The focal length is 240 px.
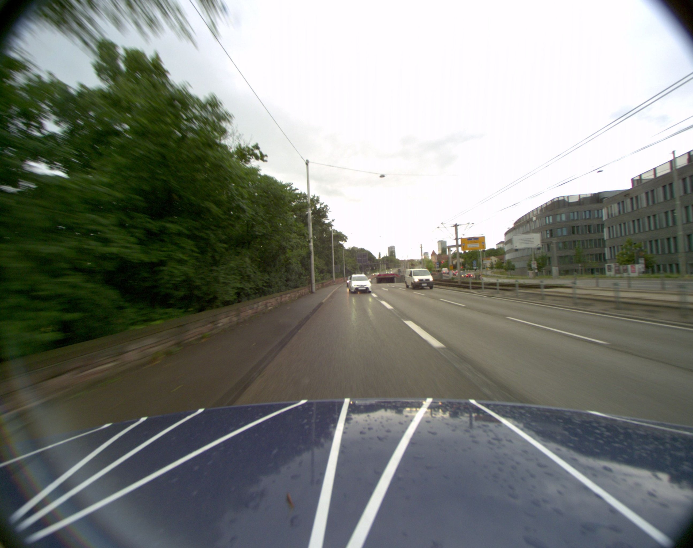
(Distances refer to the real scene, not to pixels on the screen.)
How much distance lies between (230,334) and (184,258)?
7.95 ft

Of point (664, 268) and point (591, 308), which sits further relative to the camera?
point (664, 268)

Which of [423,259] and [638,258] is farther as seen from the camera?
[423,259]

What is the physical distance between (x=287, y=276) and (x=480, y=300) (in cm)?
1245

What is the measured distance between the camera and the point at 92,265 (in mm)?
4810

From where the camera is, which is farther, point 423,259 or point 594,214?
point 594,214

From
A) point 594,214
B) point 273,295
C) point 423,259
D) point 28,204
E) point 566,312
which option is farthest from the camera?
point 594,214

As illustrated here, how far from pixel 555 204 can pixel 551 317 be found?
260ft

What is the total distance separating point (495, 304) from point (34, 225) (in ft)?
49.7

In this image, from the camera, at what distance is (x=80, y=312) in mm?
4559

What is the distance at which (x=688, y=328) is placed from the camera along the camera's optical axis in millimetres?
6338

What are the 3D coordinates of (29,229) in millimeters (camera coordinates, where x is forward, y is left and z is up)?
(3227, 4220, 631)

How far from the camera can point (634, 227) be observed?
38938 mm

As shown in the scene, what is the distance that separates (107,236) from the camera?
443 cm

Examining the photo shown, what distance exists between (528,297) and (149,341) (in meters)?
16.5

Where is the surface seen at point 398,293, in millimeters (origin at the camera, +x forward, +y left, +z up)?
(21140, -4405, -1433)

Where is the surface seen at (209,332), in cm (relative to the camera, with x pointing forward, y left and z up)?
(611, 348, -141)

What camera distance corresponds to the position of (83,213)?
4613 mm

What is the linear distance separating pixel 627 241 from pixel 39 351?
55897mm

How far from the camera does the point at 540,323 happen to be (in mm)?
7825

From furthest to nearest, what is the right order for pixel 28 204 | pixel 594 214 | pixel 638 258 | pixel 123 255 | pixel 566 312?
pixel 594 214, pixel 638 258, pixel 566 312, pixel 123 255, pixel 28 204

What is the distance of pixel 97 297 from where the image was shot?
4633mm

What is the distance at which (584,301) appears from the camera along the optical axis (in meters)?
11.1
